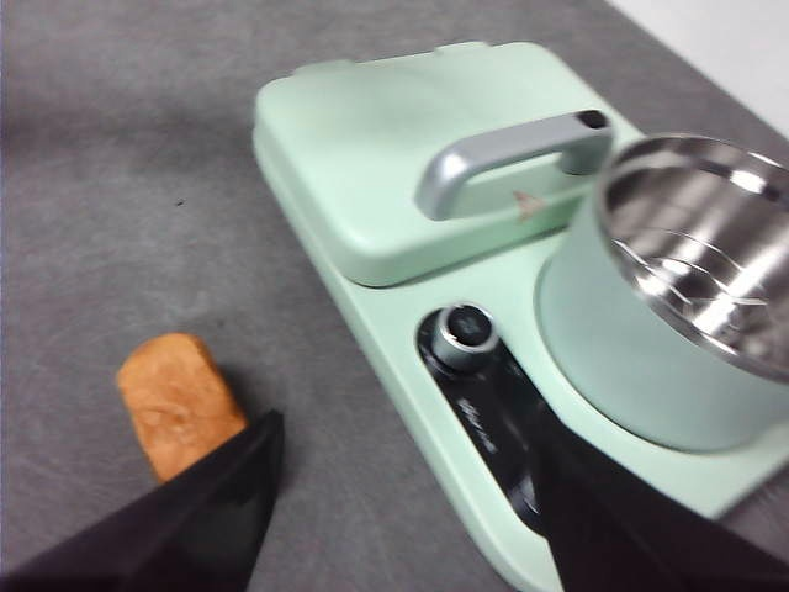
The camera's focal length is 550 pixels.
Measured from the fingertips in the gripper frame, the lid seen at (349, 132) lies 3.5 cm to the left, 4.1 cm up and 25.8 cm forward.
The gap from the gripper tips to the wrinkled orange-brown oval potato seen at (185, 412) is around 18.3 cm.
In this image, the steel-lined pot seen at (658, 321) sits on the gripper's right.
